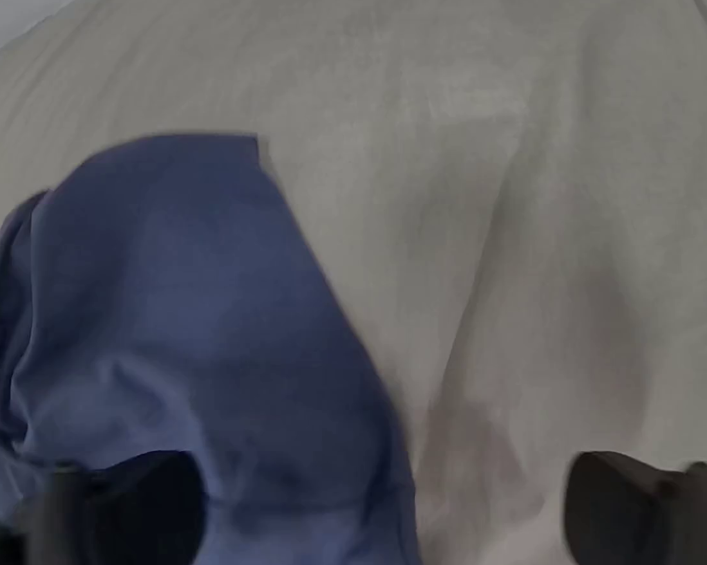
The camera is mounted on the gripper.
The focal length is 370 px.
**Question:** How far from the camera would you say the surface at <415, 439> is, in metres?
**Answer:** Approximately 0.106 metres

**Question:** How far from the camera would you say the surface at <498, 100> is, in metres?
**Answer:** Approximately 0.147 metres

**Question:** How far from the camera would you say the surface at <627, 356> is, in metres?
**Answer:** Approximately 0.102 metres

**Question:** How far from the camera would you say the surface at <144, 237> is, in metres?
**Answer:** Approximately 0.148 metres

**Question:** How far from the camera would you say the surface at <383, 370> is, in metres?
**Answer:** Approximately 0.115 metres

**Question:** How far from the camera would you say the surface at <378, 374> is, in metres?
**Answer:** Approximately 0.115 metres

